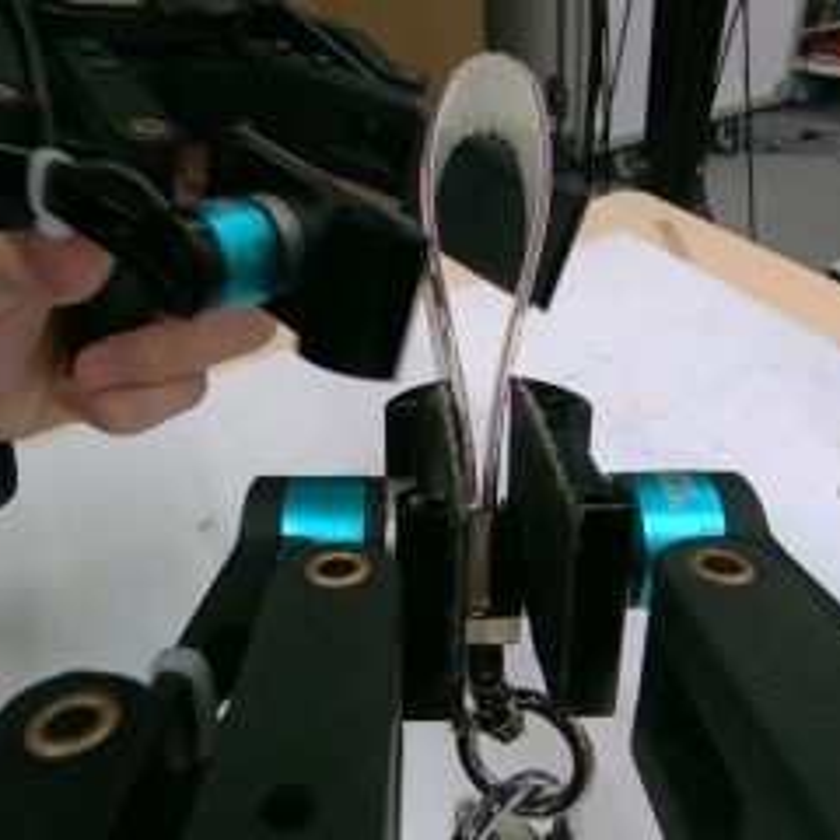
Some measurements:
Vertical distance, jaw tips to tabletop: 19.4 centimetres.
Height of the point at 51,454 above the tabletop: 0.0 centimetres.
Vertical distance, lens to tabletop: 27.0 centimetres.
